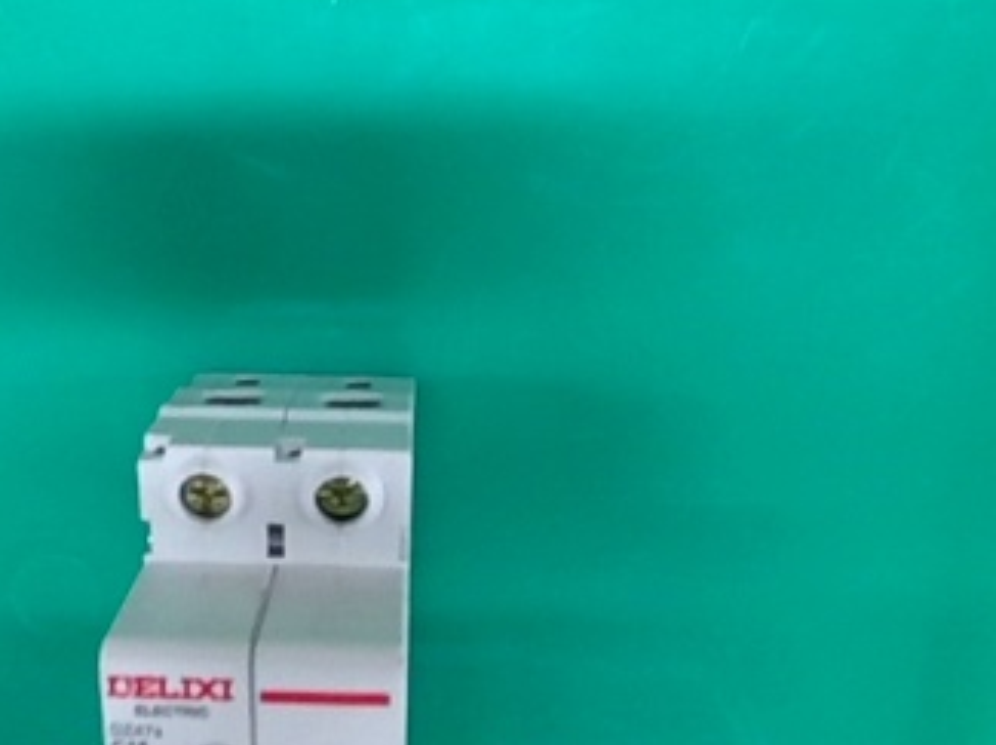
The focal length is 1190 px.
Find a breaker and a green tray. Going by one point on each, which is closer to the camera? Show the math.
Breaker: pixel (255, 651), depth ≈ 13.9 cm
Green tray: pixel (822, 145), depth ≈ 18.1 cm
Compare the depths: 13.9 < 18.1
Answer: breaker
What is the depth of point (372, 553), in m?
0.157
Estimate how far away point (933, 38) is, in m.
0.176
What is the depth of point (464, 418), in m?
0.196
